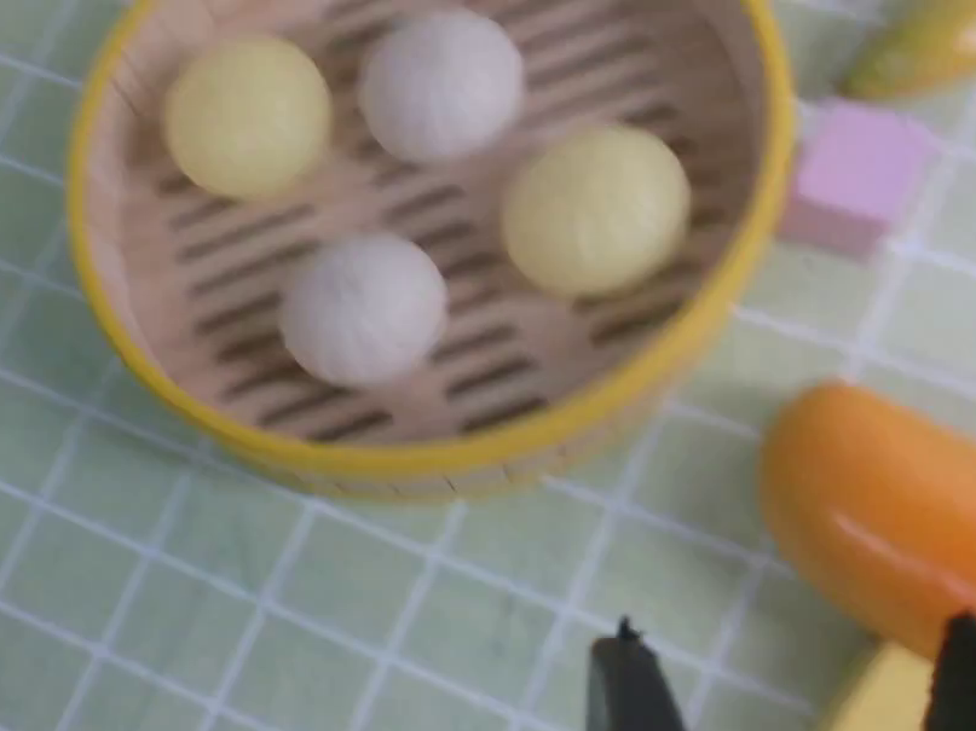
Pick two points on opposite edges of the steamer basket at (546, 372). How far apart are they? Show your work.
True span ≈ 21.2 cm
Edges: (74, 248), (762, 248)
Span in the image = 762 - 74 = 688 px
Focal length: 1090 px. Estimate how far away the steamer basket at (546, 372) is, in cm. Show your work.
Depth = focal length · true span / span in the image = 1090 · 21.2 / 688 = 33.6 cm
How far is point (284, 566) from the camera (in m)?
0.387
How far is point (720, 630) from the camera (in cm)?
35.1
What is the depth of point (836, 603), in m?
0.333
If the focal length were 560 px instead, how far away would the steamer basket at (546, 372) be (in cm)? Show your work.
Depth = focal length · true span / span in the image = 560 · 21.2 / 688 = 17.3 cm
